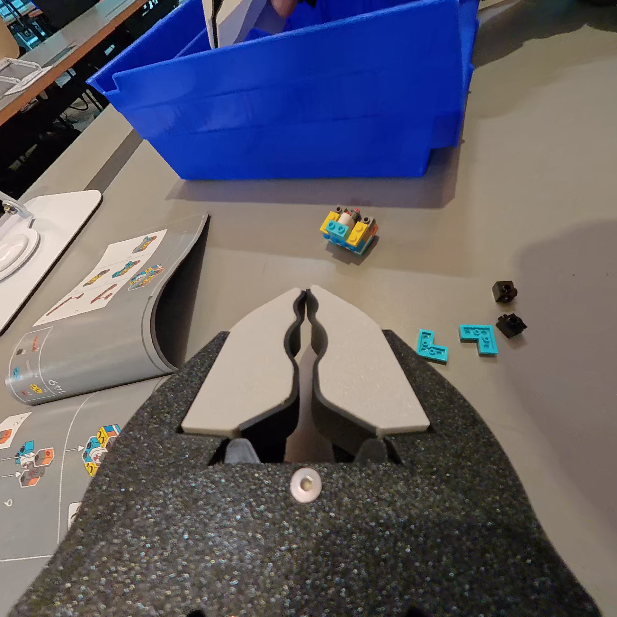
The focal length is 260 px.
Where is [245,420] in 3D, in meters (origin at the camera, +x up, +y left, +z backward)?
(-0.028, 0.016, -0.065)

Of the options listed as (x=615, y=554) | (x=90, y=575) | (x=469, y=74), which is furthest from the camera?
(x=469, y=74)

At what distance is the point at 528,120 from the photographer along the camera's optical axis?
0.215 meters

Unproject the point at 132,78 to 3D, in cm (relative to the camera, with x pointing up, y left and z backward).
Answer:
(17.7, 13.6, -19.9)

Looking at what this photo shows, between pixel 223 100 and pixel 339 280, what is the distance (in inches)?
6.43

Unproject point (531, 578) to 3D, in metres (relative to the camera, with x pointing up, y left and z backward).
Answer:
(-0.041, -0.034, -0.039)

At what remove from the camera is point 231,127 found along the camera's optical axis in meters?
0.218

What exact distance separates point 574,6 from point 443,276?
37.0 cm

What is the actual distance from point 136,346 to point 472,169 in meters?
0.278

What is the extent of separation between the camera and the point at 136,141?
1.303 ft

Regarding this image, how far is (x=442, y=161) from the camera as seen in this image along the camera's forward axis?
21.8 cm

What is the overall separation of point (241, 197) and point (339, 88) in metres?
0.135

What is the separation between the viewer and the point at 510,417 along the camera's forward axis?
0.126 m

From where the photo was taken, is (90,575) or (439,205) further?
(439,205)

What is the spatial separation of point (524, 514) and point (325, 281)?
15.6 cm

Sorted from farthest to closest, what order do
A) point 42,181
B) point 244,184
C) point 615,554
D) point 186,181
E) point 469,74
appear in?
point 42,181
point 186,181
point 244,184
point 469,74
point 615,554

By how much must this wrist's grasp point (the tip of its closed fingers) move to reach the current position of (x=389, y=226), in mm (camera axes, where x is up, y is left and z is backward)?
(54, -63, -56)

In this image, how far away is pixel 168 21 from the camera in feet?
0.875

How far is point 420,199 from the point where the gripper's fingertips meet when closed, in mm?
132

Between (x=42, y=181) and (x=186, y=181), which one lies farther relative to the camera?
(x=42, y=181)

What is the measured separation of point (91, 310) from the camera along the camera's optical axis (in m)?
0.188

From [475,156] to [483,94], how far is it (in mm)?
89

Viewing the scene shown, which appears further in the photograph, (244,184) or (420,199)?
(244,184)

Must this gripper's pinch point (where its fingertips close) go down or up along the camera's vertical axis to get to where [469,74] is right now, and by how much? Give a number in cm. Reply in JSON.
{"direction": "up", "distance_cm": 16.7}

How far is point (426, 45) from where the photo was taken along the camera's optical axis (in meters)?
0.137

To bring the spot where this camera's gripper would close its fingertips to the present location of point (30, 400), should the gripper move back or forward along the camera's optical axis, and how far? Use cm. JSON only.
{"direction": "forward", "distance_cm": 4.4}

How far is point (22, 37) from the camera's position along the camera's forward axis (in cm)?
325.7
